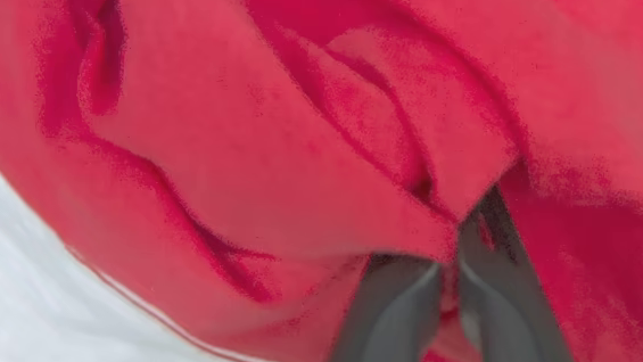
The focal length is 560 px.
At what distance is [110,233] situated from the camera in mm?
126

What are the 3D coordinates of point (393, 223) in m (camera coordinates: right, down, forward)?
(0.012, 0.007, 0.088)

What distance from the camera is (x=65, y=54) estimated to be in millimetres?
128

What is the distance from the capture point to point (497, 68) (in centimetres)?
9.1

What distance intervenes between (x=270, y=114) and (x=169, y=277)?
0.147 ft

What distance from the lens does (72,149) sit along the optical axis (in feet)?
0.416

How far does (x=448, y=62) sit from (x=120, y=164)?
0.072 metres

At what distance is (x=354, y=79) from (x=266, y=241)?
3.5 centimetres

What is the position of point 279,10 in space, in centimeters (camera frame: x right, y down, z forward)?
(-0.9, -3.7, 12.3)

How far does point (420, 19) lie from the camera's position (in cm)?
9.8

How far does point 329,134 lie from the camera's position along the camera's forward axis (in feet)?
0.311

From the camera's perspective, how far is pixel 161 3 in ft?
0.361

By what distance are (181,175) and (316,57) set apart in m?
0.036

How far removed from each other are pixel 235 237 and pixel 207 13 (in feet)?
0.142

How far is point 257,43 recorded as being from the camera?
0.340 ft

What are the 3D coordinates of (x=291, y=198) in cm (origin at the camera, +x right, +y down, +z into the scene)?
(-0.5, 0.3, 10.0)

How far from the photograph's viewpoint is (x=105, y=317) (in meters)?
0.184
